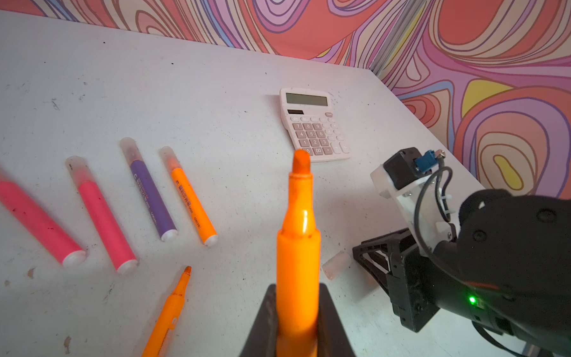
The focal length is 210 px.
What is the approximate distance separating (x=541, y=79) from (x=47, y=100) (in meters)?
0.908

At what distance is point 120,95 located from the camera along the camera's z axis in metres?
0.318

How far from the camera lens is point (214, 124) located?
34.4 cm

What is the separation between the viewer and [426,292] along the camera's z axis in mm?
190

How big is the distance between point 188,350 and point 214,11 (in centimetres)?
57.1

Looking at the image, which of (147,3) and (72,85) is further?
(147,3)

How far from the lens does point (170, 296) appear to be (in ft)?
0.629

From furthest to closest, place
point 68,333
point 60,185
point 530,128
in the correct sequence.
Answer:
point 530,128 → point 60,185 → point 68,333

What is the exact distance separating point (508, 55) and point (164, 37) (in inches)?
31.47

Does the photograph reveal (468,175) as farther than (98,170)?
Yes

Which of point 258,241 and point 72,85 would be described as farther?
point 72,85

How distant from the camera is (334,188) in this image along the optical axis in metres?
0.351

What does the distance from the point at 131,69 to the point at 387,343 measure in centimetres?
51.1

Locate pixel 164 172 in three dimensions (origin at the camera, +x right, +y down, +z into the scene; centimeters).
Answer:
(-14.8, -0.7, 27.1)

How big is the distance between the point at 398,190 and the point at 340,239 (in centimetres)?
12.1

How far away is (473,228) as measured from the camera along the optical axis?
11.8 centimetres

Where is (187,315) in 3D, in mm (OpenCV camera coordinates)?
(-87, 115, 197)

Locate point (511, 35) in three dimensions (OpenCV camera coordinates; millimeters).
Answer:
(551, -326, 494)

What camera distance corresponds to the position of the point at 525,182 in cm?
50.8

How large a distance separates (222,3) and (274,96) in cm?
23.4

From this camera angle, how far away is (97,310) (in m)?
0.181

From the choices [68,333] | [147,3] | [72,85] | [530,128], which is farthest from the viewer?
[530,128]

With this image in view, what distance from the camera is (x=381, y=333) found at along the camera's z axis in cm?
24.1
